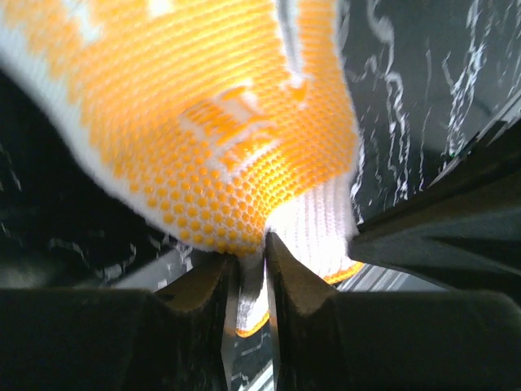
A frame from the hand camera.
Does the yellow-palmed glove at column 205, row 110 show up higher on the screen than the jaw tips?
Yes.
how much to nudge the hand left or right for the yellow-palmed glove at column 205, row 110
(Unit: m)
Should be 0.02m to the left.
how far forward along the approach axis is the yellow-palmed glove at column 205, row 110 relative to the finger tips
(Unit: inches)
That'd be 1in.
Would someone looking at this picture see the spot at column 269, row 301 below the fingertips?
Yes.
